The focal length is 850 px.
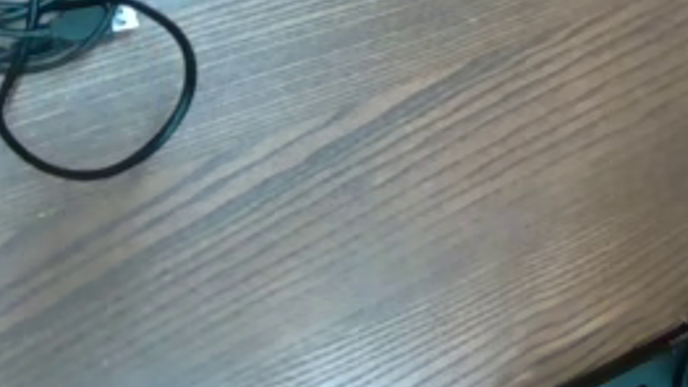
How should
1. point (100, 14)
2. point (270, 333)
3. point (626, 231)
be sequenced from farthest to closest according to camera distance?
point (626, 231) → point (270, 333) → point (100, 14)

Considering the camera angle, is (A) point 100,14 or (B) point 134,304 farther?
(B) point 134,304

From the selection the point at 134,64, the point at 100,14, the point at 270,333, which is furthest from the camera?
the point at 270,333

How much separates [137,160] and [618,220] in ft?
0.95

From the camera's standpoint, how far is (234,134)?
0.46 metres

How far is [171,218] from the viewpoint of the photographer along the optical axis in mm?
457

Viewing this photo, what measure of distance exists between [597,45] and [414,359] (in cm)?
21.8

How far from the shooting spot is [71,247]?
44.5 centimetres

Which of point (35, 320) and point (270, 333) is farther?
point (270, 333)

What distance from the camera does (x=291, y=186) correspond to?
472 millimetres

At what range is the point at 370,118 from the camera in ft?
1.57

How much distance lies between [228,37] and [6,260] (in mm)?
160

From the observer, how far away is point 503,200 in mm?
506

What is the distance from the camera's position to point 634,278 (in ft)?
1.75

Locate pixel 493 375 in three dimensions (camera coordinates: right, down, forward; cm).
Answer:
(8.9, 10.6, 51.5)

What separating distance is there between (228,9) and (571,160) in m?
0.22

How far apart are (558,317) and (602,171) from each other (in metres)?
0.09

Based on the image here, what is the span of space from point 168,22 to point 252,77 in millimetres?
53

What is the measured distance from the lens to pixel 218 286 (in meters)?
0.47

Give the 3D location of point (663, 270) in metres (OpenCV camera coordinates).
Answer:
(0.202, 0.048, 0.539)

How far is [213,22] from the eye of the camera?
1.480ft

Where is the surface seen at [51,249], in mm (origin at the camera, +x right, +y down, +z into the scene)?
(-149, 28, 442)

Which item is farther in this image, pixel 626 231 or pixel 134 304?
pixel 626 231
